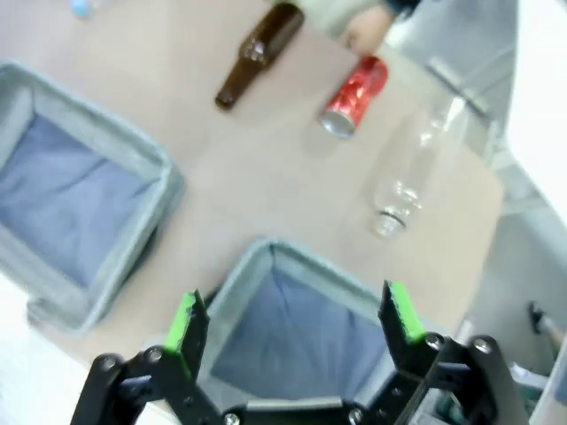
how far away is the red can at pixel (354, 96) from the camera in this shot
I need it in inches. I'd estimate 15.6 inches.
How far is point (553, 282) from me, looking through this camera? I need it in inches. It's 65.4 inches away.
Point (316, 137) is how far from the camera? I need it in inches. Somewhere near 17.0 inches.
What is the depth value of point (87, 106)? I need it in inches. Depth: 10.5 inches.
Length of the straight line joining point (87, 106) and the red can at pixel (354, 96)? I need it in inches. 12.6 inches or so.
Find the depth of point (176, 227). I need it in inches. Around 14.9 inches.
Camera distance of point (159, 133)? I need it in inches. 15.2 inches, roughly.
